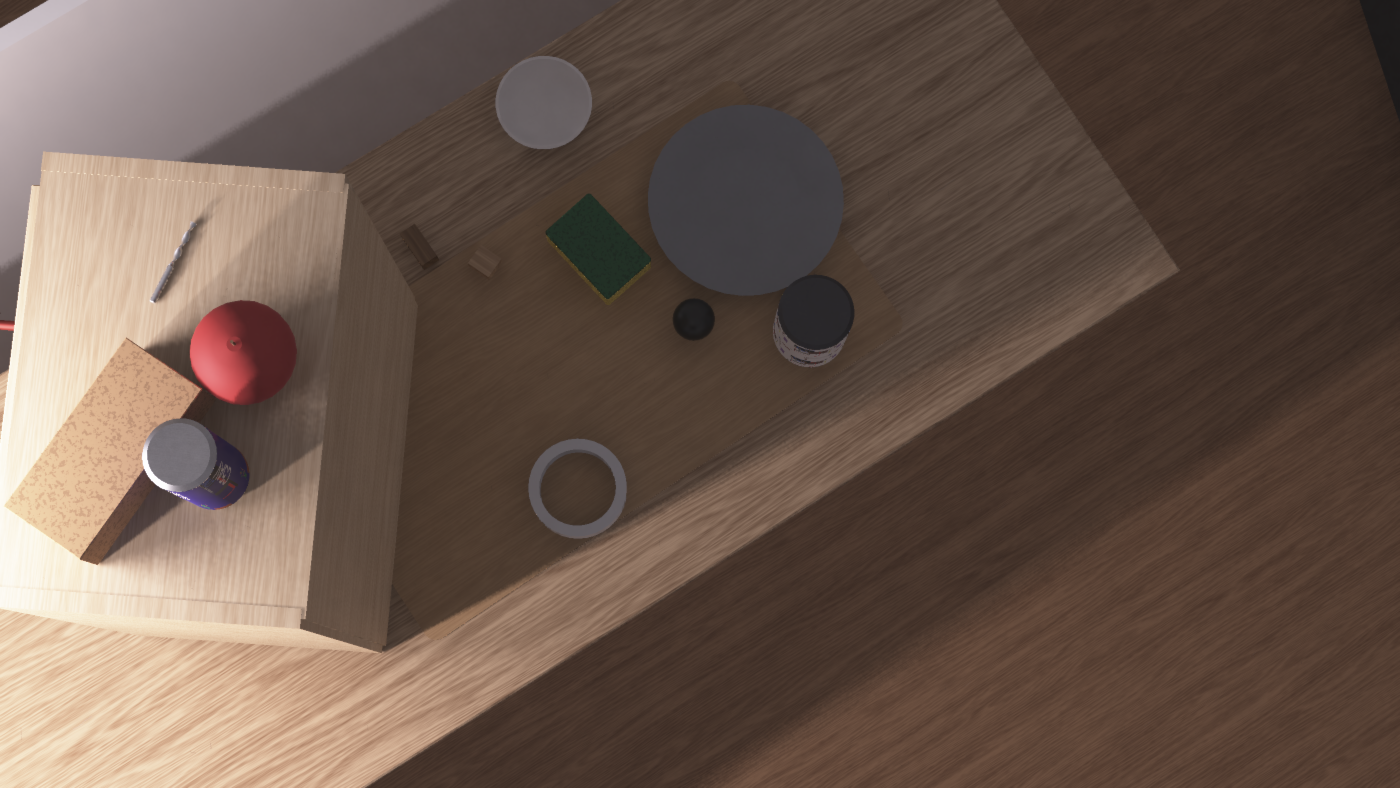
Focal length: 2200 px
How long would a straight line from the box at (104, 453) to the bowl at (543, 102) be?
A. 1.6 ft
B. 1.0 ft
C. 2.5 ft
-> C. 2.5 ft
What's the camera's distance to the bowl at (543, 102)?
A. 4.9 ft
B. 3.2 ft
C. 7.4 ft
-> C. 7.4 ft
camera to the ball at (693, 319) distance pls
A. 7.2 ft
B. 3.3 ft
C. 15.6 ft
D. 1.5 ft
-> A. 7.2 ft
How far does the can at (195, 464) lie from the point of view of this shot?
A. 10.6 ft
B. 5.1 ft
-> B. 5.1 ft
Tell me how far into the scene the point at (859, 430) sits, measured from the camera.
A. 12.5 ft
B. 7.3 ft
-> B. 7.3 ft
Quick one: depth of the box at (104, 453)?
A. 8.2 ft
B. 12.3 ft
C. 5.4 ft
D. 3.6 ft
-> C. 5.4 ft
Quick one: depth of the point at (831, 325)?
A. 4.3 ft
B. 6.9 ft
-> B. 6.9 ft
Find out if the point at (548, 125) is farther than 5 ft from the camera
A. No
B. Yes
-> B. Yes
